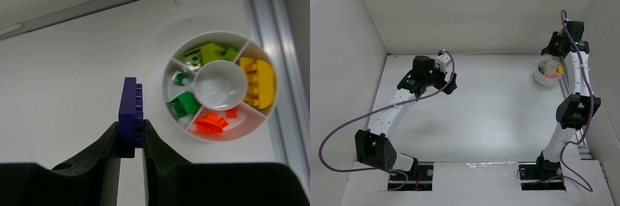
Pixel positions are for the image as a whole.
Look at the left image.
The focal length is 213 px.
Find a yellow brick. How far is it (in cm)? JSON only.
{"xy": [258, 81], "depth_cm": 27.2}
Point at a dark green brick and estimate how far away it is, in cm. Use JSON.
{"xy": [184, 103], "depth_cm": 31.1}
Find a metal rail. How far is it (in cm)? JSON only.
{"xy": [273, 31], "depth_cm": 36.6}
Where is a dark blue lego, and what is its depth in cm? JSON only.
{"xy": [129, 112], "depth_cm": 13.5}
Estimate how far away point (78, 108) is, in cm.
42.9
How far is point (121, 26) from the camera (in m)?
0.411
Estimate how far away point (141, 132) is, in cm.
12.7
